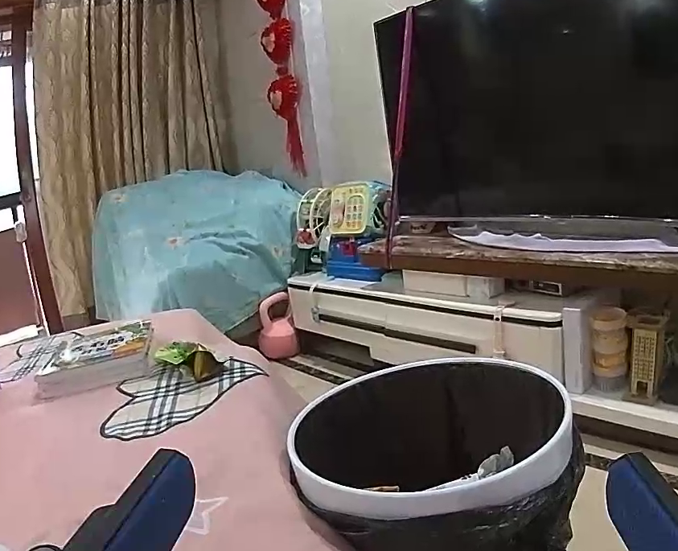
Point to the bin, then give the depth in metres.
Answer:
(428, 442), 0.423 metres

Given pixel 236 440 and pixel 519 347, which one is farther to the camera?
pixel 519 347

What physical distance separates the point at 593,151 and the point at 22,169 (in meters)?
2.688

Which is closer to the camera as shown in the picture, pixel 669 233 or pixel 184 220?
pixel 669 233

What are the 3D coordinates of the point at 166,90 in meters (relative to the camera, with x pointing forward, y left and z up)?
(2.614, 1.012, 1.071)

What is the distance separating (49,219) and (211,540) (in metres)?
2.521

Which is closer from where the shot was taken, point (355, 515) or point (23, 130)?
point (355, 515)

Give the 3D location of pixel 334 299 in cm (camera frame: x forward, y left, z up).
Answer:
(173.1, 1.4, -8.4)

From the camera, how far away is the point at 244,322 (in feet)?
6.417

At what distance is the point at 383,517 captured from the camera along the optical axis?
0.244 metres

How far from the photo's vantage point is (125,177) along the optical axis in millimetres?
2521

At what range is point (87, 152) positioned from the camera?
2.348 meters

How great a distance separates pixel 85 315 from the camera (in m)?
2.435

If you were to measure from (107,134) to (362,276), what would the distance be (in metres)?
1.716

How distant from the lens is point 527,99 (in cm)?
120.4

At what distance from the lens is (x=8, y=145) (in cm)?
331.3

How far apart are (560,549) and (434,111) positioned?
1403 mm

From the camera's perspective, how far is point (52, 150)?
2.239 m
